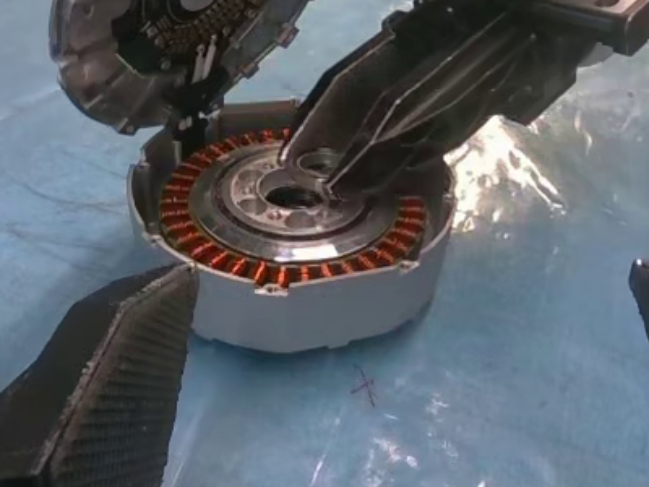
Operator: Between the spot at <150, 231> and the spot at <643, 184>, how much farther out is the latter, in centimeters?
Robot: 8.1cm more distance.
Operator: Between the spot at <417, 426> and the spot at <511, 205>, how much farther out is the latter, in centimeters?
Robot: 7.4cm more distance.
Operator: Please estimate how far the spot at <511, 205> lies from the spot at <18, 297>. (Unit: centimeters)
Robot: It comes to 17.2cm.
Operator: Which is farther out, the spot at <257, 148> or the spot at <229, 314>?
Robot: The spot at <257, 148> lies farther out.
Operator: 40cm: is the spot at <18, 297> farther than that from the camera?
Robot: no
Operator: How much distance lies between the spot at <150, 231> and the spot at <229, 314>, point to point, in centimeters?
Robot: Around 3.3cm, point to point.
